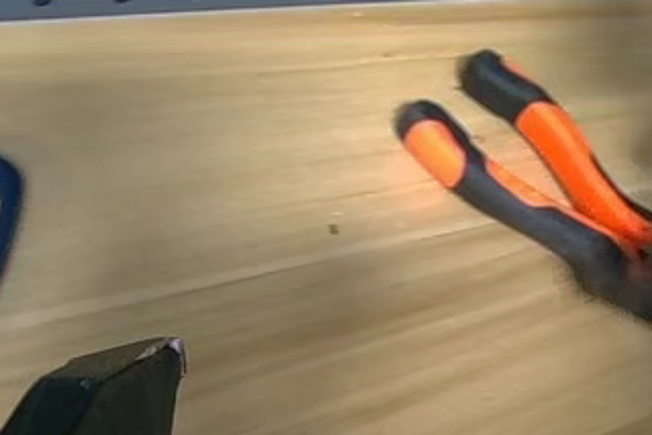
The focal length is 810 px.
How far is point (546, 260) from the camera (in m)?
0.279
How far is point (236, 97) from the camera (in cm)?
26.1
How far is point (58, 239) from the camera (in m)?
0.221
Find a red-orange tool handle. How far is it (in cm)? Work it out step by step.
Location: (432, 133)
Edge pixels: (397, 113), (623, 279)
Size in the image = sqrt((623 - 397)^2 + (279 - 113)^2) = 280 px
Actual size ≈ 9.4 cm
Distance from the camera = focal length * actual size / size in the image = 810 * 9.4 / 280 = 27.2 cm
